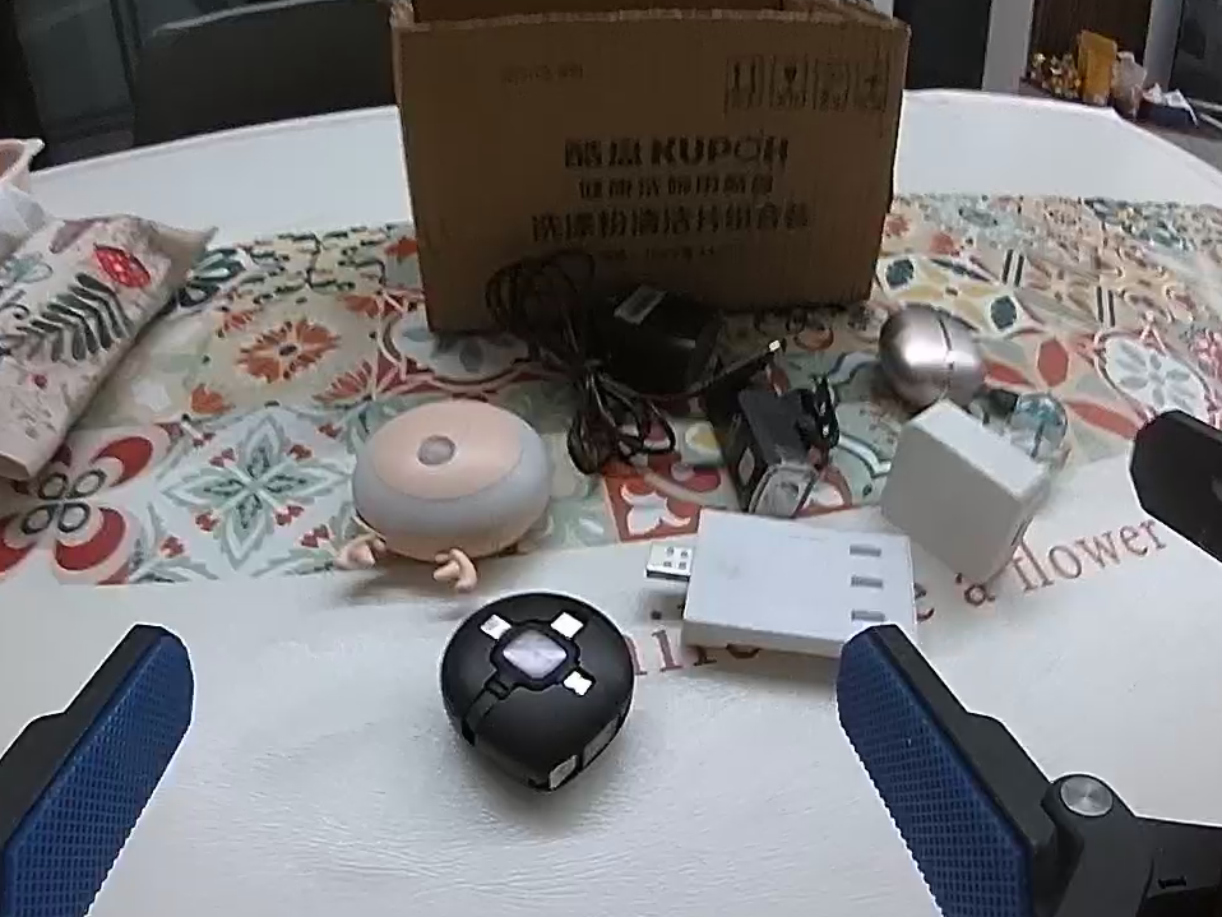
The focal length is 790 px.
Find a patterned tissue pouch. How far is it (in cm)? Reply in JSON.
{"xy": [15, 333], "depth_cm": 30.8}
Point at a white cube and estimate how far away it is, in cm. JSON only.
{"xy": [963, 485], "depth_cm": 23.2}
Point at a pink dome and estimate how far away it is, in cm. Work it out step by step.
Pixel: (453, 480)
Edges: (353, 471), (547, 511)
Apparent size = √((547 − 353)² + (511 − 471)²) = 198 px
Actual size ≈ 6.8 cm
Distance = focal length × actual size ÷ apparent size = 790 × 6.8 ÷ 198 = 27.1 cm
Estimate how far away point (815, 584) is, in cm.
22.9
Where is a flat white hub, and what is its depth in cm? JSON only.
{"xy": [788, 597], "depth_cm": 22.6}
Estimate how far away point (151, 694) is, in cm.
9.6
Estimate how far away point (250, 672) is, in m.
0.234
